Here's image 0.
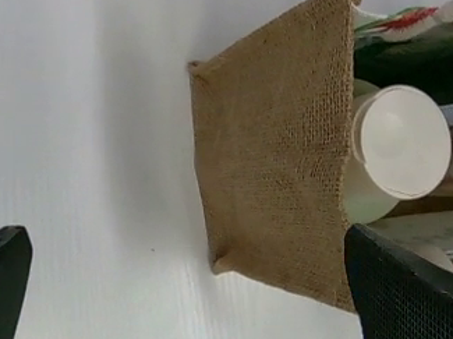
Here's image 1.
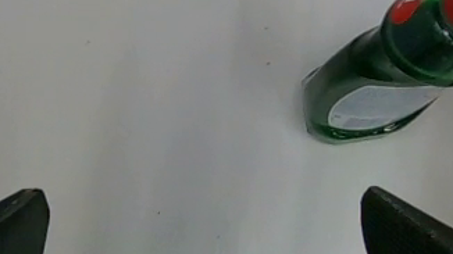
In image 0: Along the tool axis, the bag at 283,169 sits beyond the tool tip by 3 inches.
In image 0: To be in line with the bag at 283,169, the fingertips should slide 2 inches to the right.
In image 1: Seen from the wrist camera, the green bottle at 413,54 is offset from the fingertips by 4 inches to the right.
